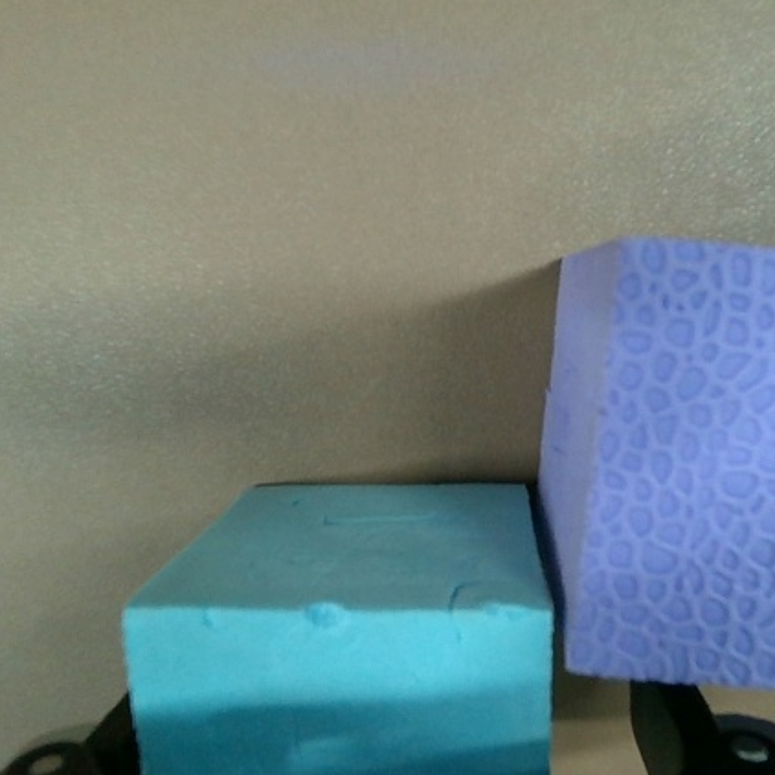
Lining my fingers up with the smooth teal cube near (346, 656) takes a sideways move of 0.3 in to the left.
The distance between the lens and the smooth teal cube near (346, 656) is 3.8 in.
